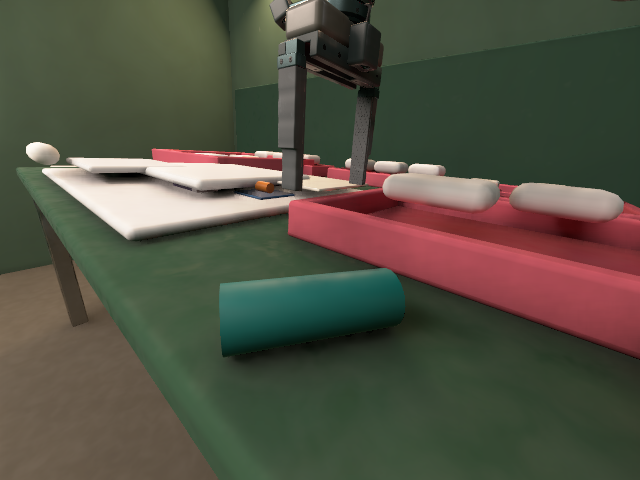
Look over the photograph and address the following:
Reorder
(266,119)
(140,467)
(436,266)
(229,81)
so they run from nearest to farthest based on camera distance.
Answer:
(436,266)
(140,467)
(266,119)
(229,81)

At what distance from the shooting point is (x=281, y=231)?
0.445 m

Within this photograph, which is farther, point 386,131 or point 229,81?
point 229,81

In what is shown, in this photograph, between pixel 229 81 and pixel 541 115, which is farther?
pixel 229 81

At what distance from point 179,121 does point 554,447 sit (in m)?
2.640

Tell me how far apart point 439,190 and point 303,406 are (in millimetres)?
349

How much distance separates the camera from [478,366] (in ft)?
0.592

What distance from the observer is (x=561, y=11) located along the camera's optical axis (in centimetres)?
101.8

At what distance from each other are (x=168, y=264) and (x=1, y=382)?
1248 millimetres

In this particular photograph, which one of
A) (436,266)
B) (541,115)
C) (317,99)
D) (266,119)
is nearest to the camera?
(436,266)

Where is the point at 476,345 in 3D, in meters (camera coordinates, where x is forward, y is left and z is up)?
(0.201, -0.122, -0.083)

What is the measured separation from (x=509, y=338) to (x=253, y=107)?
89.28 inches

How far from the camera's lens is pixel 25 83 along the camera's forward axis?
1492 mm

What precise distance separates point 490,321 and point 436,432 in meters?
0.137

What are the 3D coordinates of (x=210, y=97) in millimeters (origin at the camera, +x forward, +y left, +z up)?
(2290, 977, 1271)

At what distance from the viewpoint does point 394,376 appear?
0.550 feet

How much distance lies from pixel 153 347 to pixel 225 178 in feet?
1.560

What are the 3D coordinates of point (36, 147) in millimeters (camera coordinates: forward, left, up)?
(690, 762, 249)

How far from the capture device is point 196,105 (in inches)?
87.37

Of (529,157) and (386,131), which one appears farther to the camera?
(386,131)

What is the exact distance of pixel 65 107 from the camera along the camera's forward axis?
1637mm

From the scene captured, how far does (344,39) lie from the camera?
0.266m

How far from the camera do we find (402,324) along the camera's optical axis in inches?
8.66
